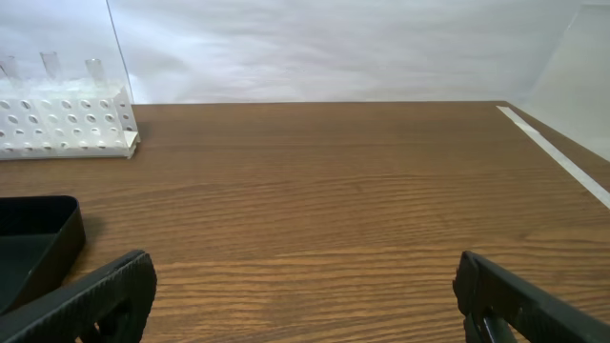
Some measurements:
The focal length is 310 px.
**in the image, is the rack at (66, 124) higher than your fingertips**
yep

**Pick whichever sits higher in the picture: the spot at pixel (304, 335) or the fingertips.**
the fingertips

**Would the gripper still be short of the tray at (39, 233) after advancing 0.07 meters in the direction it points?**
yep

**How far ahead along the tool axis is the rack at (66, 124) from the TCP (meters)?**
0.278 meters

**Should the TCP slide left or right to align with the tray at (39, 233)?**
left

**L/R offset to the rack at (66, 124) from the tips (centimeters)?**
32.5 centimeters to the left

